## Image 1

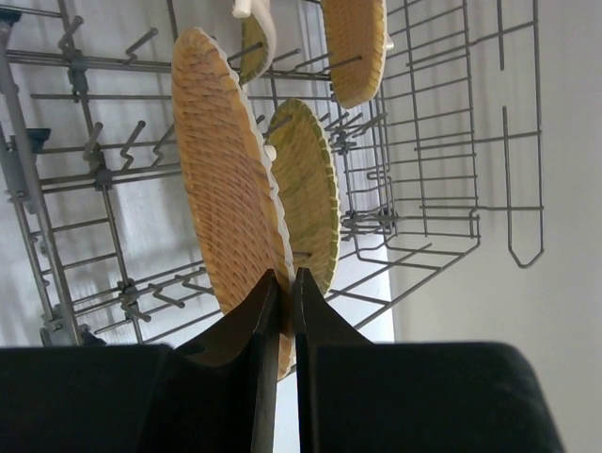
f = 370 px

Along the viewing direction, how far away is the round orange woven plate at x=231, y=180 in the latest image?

Estimated at 0.184 m.

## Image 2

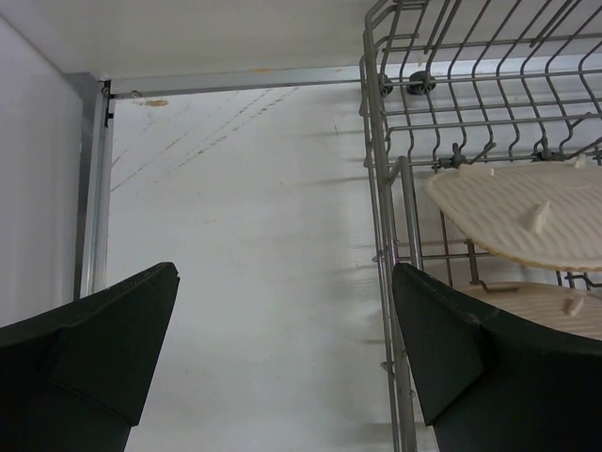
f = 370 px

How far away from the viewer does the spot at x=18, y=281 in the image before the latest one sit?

Estimated at 0.290 m.

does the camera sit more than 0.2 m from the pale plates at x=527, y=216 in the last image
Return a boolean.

true

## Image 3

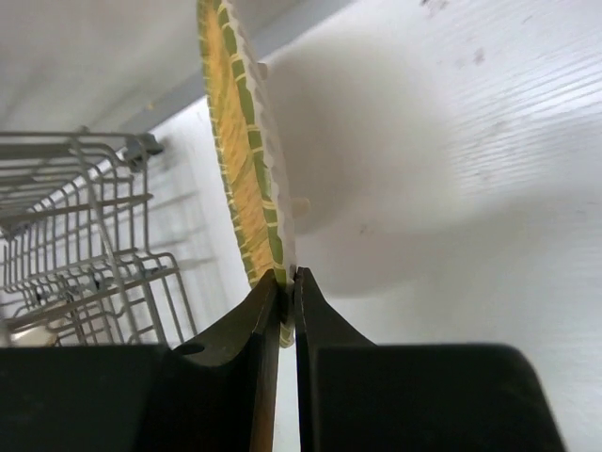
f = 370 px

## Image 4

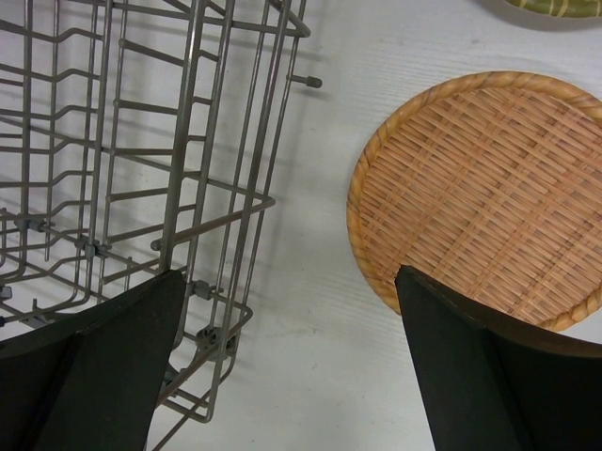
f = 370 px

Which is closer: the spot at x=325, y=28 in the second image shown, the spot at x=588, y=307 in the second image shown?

Looks like the spot at x=588, y=307 in the second image shown.

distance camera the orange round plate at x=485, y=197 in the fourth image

The orange round plate at x=485, y=197 in the fourth image sits about 0.248 m away.

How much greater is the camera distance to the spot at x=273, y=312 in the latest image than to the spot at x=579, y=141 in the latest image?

Close to 0.109 m.

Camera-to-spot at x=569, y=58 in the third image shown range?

0.172 m from the camera.

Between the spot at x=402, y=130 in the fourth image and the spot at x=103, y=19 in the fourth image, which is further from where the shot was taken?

The farther one is the spot at x=103, y=19 in the fourth image.

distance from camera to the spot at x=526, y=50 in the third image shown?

It's about 0.180 m away.

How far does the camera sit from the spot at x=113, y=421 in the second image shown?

Looks like 0.097 m.

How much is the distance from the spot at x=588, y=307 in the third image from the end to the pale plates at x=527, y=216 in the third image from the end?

My estimate is 0.131 m.

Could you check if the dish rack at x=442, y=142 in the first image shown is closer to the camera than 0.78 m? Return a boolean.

true

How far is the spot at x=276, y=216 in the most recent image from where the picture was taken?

It's about 0.308 m away.

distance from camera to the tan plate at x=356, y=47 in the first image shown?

0.346 m from the camera.

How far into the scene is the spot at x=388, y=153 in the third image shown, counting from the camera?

0.229 m, roughly.

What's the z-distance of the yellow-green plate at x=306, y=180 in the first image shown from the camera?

Estimated at 0.325 m.

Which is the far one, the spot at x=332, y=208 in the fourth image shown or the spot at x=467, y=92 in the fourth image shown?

The spot at x=332, y=208 in the fourth image shown, it's more distant.

